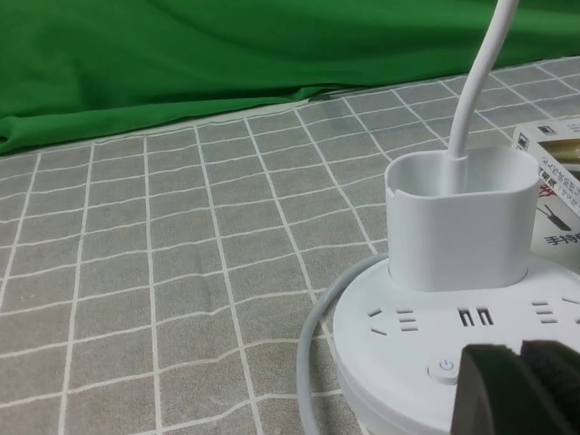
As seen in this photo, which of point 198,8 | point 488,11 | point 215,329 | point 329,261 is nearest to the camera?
point 215,329

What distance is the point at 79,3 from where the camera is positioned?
0.576 meters

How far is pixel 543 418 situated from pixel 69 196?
47.2 cm

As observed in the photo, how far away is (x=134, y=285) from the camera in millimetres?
404

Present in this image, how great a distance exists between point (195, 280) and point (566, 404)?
0.320 meters

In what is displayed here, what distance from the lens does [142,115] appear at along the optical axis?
610 millimetres

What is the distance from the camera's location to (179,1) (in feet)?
1.891

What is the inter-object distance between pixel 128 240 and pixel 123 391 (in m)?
0.143

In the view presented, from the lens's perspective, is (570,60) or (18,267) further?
(570,60)

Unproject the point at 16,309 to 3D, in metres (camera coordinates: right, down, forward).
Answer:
(-0.169, 0.057, 0.396)

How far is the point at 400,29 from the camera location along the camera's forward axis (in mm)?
610

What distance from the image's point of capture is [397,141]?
531 millimetres

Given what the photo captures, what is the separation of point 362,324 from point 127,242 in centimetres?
20.4

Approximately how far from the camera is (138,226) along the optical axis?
0.464m

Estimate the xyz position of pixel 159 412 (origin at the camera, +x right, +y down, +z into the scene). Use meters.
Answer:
(-0.064, 0.095, 0.315)

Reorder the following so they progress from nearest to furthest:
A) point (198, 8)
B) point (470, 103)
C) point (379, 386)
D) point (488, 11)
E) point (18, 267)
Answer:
point (379, 386) < point (470, 103) < point (18, 267) < point (198, 8) < point (488, 11)

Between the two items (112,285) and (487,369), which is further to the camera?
(112,285)

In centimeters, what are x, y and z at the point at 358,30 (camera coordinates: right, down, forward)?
(6.3, -17.2, 60.6)

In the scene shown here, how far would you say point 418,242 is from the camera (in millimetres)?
312

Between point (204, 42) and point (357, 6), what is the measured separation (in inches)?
5.64

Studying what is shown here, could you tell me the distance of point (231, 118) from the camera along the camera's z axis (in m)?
0.606

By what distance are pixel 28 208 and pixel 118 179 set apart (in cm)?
7.3

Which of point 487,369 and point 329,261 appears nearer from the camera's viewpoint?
point 487,369
